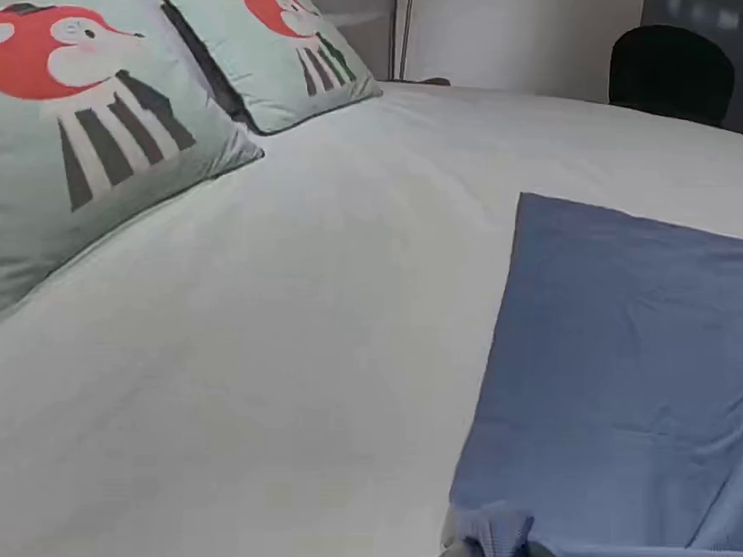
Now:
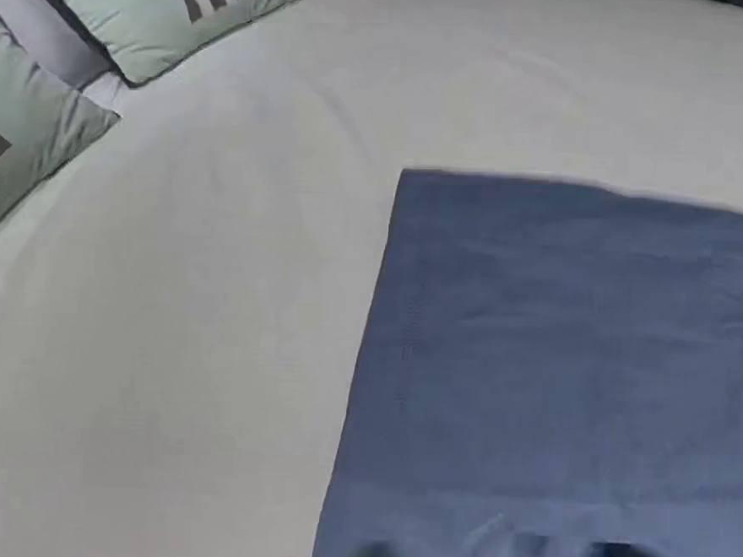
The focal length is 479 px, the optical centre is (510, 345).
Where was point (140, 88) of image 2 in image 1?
[269, 136]
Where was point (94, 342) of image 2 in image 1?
[309, 259]
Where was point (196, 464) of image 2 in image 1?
[405, 307]
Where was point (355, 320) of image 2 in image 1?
[490, 264]
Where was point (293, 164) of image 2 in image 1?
[429, 197]
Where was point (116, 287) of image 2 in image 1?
[318, 237]
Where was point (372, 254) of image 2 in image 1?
[493, 241]
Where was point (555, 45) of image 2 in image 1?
[586, 152]
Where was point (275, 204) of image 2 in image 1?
[424, 214]
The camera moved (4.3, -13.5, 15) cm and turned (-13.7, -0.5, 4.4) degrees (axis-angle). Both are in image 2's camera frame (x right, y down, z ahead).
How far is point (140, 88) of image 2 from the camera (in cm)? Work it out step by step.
Same point in image 1: (269, 136)
Lens distortion: too large to triangulate
Estimated depth ~ 42.7 cm
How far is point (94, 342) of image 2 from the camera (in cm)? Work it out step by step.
Same point in image 1: (309, 259)
Lens distortion: too large to triangulate
Estimated depth ~ 17.9 cm
